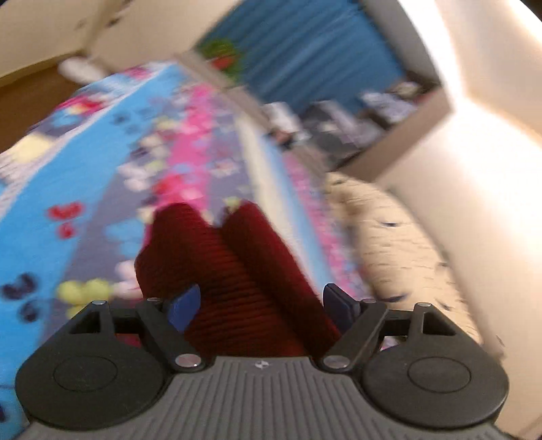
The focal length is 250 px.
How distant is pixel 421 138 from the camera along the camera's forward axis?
2.34 m

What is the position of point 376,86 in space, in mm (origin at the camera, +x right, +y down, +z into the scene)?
(1378, -1736, 2546)

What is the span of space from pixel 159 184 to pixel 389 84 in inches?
126.47

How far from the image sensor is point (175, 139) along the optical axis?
0.67 m

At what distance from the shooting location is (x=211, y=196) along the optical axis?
636 millimetres

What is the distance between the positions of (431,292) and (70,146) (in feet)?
4.87

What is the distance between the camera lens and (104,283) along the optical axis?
0.27 m

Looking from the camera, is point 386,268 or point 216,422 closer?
point 216,422

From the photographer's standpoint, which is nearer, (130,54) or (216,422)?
(216,422)

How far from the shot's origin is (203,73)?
1700mm

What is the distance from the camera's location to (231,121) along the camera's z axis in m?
1.29

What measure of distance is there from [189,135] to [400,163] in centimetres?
252.2

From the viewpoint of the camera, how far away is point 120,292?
0.920 ft

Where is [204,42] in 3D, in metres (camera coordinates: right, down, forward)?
(-0.556, -1.698, 1.818)

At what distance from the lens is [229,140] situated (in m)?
1.04

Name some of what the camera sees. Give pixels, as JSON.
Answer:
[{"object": "red knit", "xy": [237, 271]}]

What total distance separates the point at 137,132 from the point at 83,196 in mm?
292

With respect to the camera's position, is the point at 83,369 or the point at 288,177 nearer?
the point at 83,369
